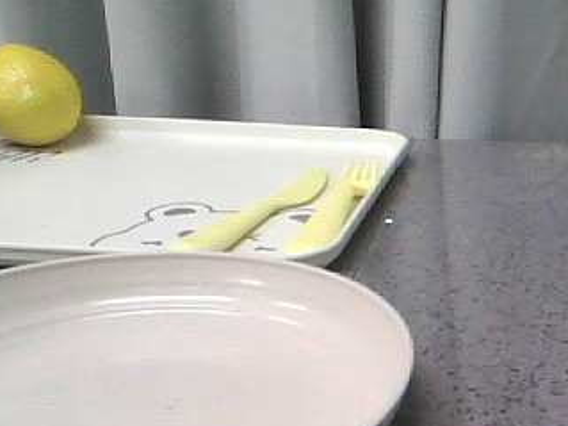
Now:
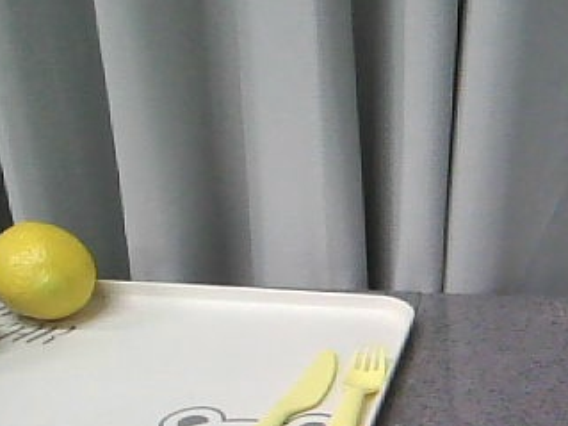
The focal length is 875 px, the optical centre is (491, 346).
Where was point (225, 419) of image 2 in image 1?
[212, 211]
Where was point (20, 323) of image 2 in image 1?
[5, 148]
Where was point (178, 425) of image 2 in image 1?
[165, 213]
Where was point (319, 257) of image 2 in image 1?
[310, 102]
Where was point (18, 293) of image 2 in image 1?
[2, 108]
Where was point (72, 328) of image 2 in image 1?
[57, 152]
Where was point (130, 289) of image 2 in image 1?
[117, 123]
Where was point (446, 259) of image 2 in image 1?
[440, 105]
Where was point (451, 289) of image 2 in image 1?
[445, 135]
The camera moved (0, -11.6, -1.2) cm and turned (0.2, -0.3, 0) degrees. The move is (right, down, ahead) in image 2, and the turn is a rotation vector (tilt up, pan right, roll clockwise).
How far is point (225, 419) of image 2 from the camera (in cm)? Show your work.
In image 1: (212, 211)
Lens distortion: small
Without the rotation = (212, 211) rotated by (-0.2, 0.3, 0) degrees = (217, 214)
Parallax in y = 214 - 419 = -205 px
Pixels from centre = 214 - 346 = -132 px
Depth = (focal length * move down - pixels from centre * move ahead) / parallax = (875 * (-11.6) - (-132) * (-1.2)) / (-205) = (-10150 - 158.4) / (-205) = -10308.4 / (-205) = 50.3 cm
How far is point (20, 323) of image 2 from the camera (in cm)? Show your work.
In image 1: (5, 148)
Lens distortion: too large to triangulate
Depth: about 61.3 cm
